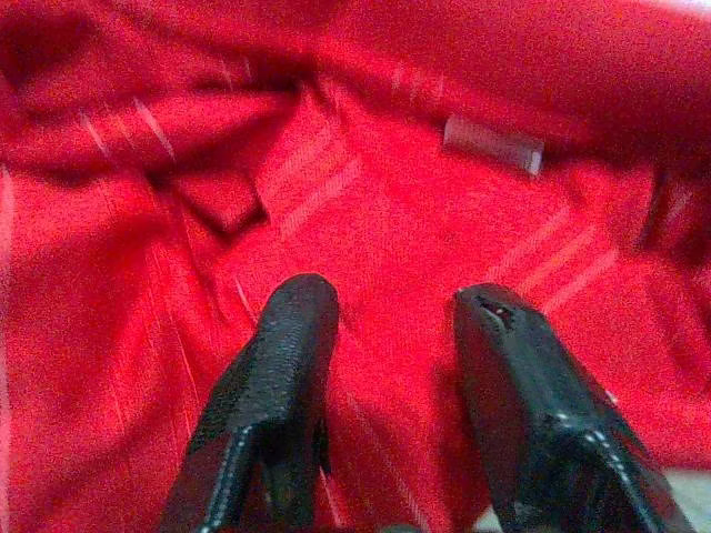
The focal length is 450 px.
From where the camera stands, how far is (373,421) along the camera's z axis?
93mm

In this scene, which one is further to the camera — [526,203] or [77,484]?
[526,203]

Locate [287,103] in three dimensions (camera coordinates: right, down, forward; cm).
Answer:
(-2.0, -4.9, 13.1)

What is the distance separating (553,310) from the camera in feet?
0.338

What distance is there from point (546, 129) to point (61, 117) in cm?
12.6

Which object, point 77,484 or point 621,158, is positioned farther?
point 621,158

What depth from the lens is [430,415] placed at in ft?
0.309

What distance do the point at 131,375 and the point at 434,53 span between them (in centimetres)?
10.9

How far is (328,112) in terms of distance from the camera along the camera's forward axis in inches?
5.23

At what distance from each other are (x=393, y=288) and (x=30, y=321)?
0.076m

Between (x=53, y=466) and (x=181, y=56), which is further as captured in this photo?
(x=181, y=56)

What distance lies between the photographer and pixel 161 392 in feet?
0.318

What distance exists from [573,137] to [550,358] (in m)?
0.074

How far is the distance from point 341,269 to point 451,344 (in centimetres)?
3.2

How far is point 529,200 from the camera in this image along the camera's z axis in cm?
11.5

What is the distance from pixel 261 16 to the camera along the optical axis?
0.126 meters

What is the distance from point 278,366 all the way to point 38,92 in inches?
4.08

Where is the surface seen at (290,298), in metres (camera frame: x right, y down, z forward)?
(-0.013, 0.005, 0.090)

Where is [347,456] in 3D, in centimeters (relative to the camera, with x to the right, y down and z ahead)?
(-0.2, 3.8, 9.1)

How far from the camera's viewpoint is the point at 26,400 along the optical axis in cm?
8.3

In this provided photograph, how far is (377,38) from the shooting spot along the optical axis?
0.413ft
